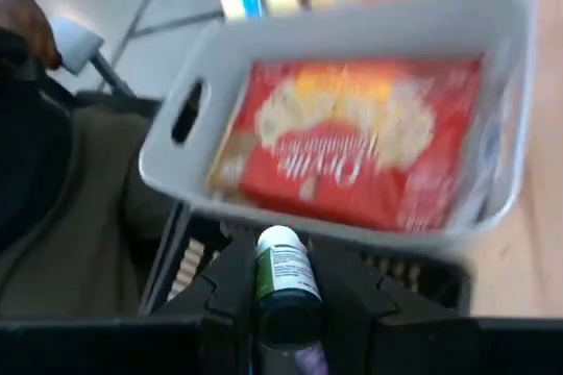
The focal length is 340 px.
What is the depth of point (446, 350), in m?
0.040
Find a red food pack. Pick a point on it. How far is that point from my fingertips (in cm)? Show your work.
Where the fingertips would meet: pixel (279, 245), depth ≈ 10.9 cm
Red food pack: pixel (339, 154), depth ≈ 20.1 cm
Ahead = object depth − fingertip depth = 20.1 − 10.9 = 9.2 cm
Right of the fingertips ≈ 4.5 cm
Down from the fingertips ≈ -3.9 cm
Straight-line distance = √(ahead² + right² + down²) = √(9.2² + 4.5² + (-3.9)²) = 11.0 cm
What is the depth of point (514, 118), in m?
0.143
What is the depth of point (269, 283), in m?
0.078
